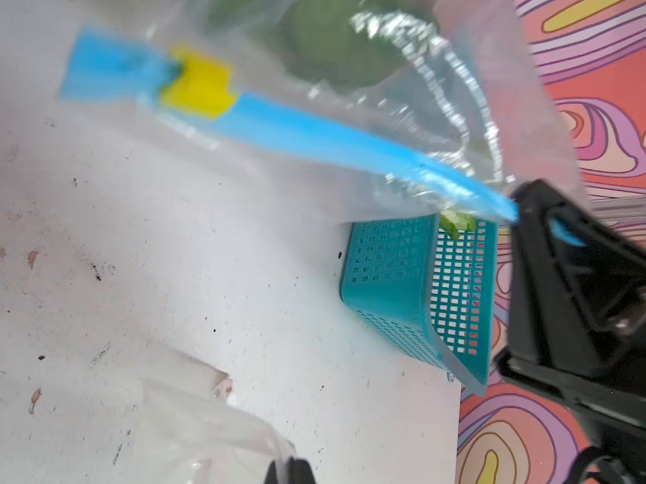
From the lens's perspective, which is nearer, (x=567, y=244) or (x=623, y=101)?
(x=567, y=244)

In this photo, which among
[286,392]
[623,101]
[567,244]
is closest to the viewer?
[567,244]

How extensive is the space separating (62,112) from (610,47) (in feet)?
2.148

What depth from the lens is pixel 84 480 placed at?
18.4 centimetres

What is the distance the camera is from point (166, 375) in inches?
9.01

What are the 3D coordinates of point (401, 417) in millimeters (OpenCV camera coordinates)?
(103, 225, 535)

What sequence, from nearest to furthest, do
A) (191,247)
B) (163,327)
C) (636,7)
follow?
(163,327), (191,247), (636,7)

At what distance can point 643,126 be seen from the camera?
0.680 meters

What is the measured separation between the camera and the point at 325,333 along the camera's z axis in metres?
0.385

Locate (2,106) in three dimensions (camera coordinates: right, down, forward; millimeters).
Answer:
(-145, -57, 166)

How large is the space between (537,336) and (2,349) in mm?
252

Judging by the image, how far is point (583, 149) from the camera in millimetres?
741

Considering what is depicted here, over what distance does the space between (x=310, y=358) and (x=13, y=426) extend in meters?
0.239

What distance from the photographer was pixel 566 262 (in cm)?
19.0

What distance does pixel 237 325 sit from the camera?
0.928 ft

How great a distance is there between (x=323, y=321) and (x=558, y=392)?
0.691 feet

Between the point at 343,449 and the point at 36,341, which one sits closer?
the point at 36,341

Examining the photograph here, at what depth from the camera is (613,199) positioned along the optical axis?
33.53 inches

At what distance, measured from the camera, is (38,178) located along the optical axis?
0.578 feet

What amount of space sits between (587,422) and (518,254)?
9.1 centimetres

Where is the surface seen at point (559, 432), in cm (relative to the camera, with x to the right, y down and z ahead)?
(42.7, 32.9, 74.7)

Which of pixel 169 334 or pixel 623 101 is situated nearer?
pixel 169 334

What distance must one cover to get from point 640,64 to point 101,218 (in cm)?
69.7
